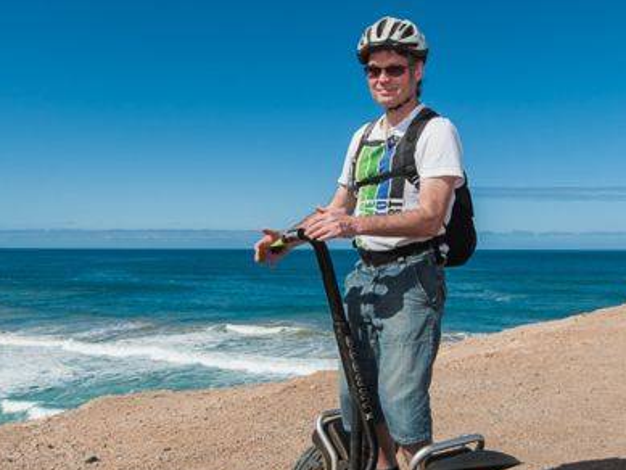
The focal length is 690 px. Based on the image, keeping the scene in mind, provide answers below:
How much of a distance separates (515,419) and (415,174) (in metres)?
4.05

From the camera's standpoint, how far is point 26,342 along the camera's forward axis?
845 inches

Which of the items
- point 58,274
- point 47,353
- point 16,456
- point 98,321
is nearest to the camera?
point 16,456

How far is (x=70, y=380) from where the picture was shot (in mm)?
14625

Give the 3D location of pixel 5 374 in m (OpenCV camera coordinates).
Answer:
(-6.45, 3.05, 15.60)

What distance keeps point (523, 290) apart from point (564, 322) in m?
38.5

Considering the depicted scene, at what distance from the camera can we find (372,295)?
3.10 m

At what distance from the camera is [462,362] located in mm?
9123

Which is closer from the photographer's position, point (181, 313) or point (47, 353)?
point (47, 353)

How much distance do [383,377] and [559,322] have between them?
12193 mm

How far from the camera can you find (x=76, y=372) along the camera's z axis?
1560cm

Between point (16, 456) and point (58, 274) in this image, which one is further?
point (58, 274)

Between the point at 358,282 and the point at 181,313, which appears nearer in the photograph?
the point at 358,282

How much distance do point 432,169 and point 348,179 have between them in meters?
0.67

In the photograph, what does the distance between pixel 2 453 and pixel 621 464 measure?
512cm

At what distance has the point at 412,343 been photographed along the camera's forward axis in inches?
117

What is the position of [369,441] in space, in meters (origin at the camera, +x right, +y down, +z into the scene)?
(0.28, 0.99, 3.23)

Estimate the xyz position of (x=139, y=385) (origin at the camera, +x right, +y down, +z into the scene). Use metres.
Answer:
(-3.31, 2.99, 13.91)

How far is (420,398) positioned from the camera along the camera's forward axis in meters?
3.01

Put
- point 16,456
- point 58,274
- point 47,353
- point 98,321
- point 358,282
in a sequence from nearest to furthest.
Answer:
point 358,282 → point 16,456 → point 47,353 → point 98,321 → point 58,274

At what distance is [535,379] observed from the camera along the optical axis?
762 centimetres

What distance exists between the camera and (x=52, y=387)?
1393cm

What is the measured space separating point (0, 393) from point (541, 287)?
159 ft
